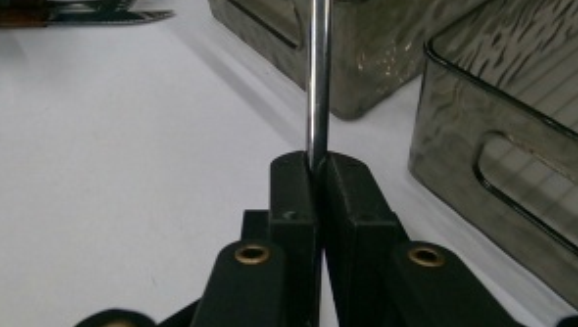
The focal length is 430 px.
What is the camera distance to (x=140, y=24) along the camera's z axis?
1.041 feet

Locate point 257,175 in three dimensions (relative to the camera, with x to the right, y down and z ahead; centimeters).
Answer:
(-1.7, 0.6, 22.4)

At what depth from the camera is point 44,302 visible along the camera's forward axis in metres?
0.195

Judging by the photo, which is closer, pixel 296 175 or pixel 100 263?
pixel 296 175

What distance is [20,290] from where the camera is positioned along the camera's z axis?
20.0 cm

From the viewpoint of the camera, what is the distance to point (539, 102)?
231 mm

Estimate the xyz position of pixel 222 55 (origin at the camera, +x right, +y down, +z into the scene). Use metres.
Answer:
(-0.045, -0.073, 0.284)

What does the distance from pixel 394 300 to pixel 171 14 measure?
0.303 meters

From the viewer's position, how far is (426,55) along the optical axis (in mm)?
155

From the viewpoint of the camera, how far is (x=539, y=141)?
13.7 centimetres

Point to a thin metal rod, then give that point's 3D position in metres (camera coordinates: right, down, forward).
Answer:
(320, 38), at (0.007, -0.026, 0.089)

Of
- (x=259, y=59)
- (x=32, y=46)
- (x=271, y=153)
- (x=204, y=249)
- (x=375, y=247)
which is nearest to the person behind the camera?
(x=375, y=247)

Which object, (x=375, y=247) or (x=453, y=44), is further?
(x=453, y=44)

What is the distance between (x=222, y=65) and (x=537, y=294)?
0.695ft

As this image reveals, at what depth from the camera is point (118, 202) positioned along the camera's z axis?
0.223m

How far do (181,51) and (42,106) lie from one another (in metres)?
0.100

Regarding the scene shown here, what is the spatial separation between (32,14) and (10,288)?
0.233 meters

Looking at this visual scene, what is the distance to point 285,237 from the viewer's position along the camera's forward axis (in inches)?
2.90
